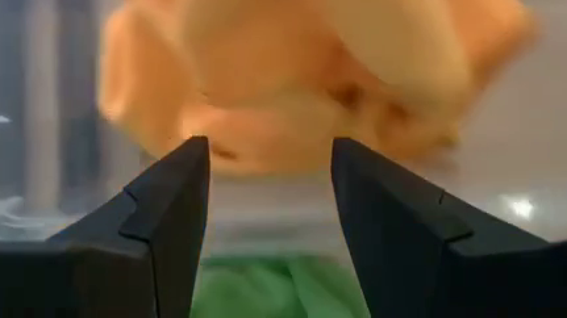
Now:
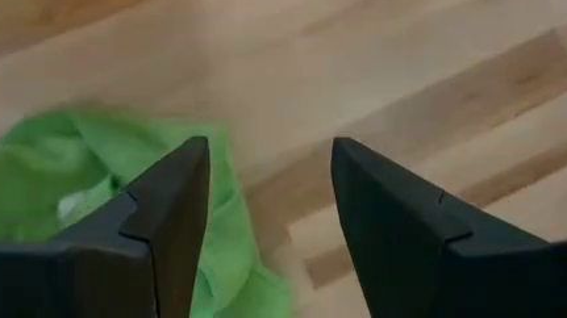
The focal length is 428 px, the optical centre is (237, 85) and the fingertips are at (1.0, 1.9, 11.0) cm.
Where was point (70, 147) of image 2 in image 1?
[279, 286]
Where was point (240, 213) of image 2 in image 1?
out of view
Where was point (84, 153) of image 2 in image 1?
[292, 296]
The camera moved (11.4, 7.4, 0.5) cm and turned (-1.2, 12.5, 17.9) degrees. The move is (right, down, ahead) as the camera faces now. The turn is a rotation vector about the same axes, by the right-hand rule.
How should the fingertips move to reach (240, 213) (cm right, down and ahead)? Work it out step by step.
Match in image 1: out of view, so can't triangulate
Depth by eye ≈ 25.0 cm
Right of the camera = (x − centre x) × depth ÷ focal length = (240 − 237) × 25.0 ÷ 428 = 0.2 cm
Down from the camera = (y − centre y) × depth ÷ focal length = (213 − 85) × 25.0 ÷ 428 = 7.5 cm
Offset = (right, down, depth) − fingertips = (0.2, 7.5, 25.0) − (1.0, 1.9, 11.0) = (-0.8, 5.6, 14.0) cm
If I closed now, would that point be between the fingertips? no
